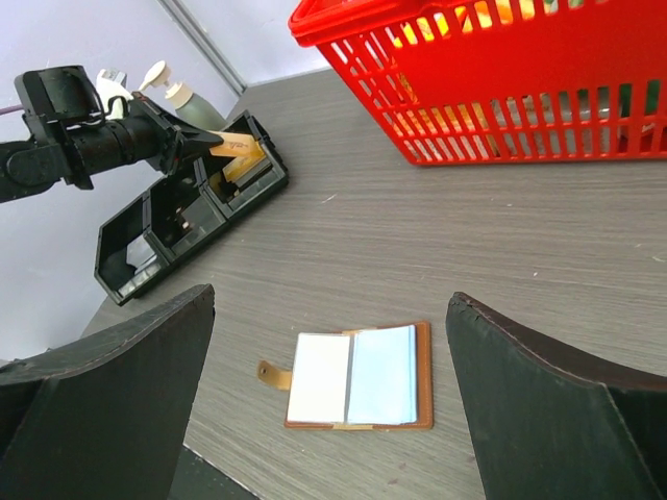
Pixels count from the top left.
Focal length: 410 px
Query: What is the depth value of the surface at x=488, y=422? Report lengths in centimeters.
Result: around 10.8 centimeters
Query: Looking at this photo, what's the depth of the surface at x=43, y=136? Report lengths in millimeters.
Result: around 429 millimeters
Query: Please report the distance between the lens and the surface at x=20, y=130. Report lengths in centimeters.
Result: around 69.8 centimeters
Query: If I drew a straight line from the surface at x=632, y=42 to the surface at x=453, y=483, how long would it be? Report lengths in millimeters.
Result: around 360 millimeters
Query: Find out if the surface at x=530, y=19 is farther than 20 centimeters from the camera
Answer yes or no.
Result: yes
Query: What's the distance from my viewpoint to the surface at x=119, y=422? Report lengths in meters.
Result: around 0.086 meters
